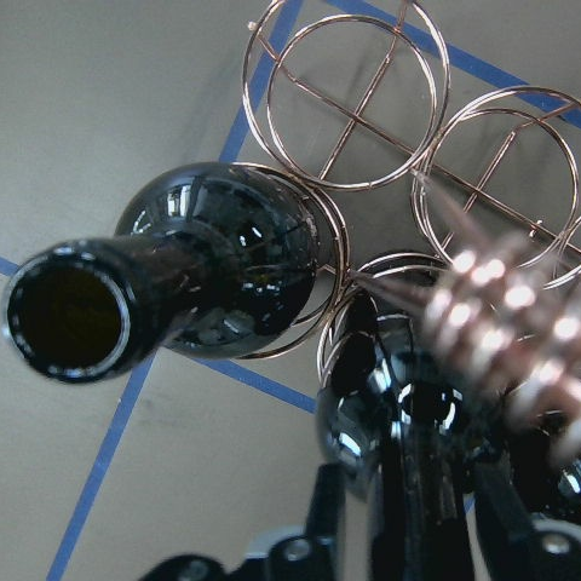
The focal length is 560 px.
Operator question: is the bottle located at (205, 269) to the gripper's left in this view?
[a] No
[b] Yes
b
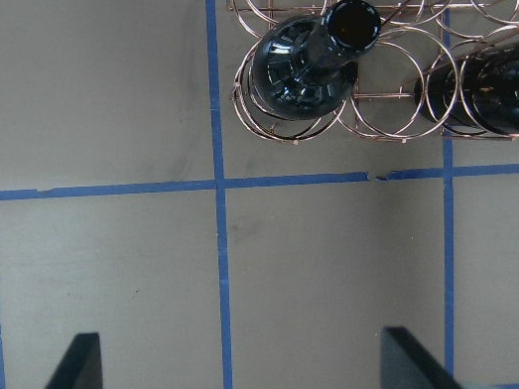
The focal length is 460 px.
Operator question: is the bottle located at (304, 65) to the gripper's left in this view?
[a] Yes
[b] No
b
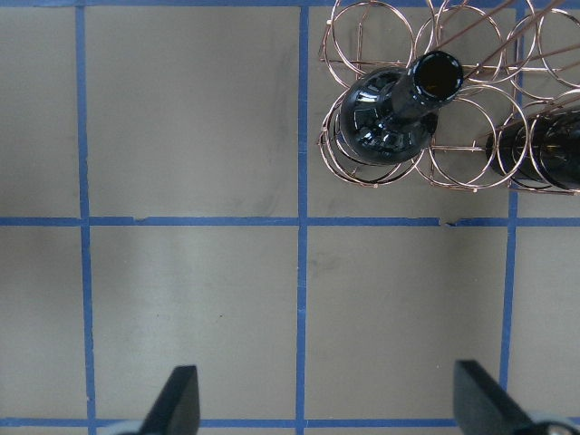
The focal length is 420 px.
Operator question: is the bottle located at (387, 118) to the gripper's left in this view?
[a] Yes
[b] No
b
